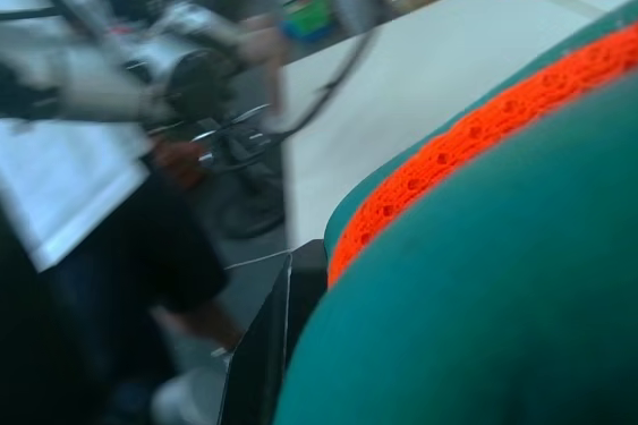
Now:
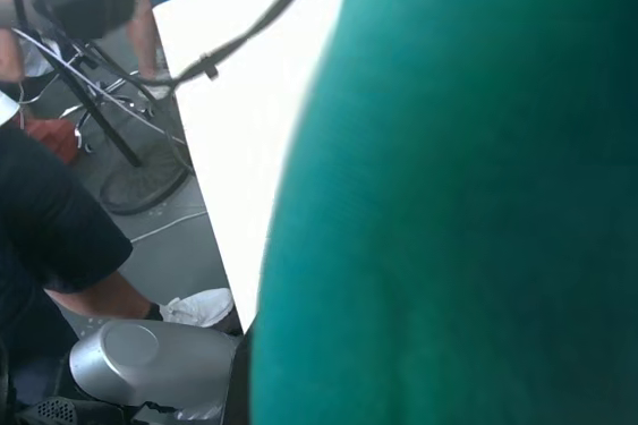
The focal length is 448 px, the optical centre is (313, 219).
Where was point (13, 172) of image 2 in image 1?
[141, 203]
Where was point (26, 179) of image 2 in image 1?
[151, 209]
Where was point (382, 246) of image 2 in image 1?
out of view
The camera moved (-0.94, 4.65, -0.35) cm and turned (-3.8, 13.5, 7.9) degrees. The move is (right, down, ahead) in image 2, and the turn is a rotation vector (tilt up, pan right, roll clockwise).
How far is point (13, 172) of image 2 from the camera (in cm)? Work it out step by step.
Same point in image 1: (141, 203)
Lens distortion: small
Without the rotation = (141, 203) rotated by (3.8, -13.5, -7.9) degrees = (2, 204)
Parallax in y = 204 - 172 = 32 px
Pixels from centre = 204 - 219 = -15 px
Depth = (focal length * move down - pixels from centre * move ahead) / parallax = (448 * 4.65 - (-15) * (-0.35)) / 32 = (2083.2 - 5.25) / 32 = 2077.95 / 32 = 64.9 cm
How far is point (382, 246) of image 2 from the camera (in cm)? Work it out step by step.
Same point in image 1: out of view, so can't triangulate
Estimated depth ~ 8.0 cm
